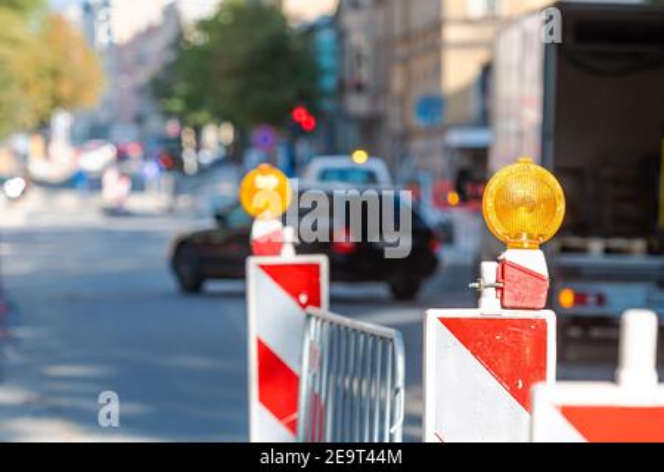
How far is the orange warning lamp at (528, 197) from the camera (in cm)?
739.5
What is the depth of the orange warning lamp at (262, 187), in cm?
1265.6
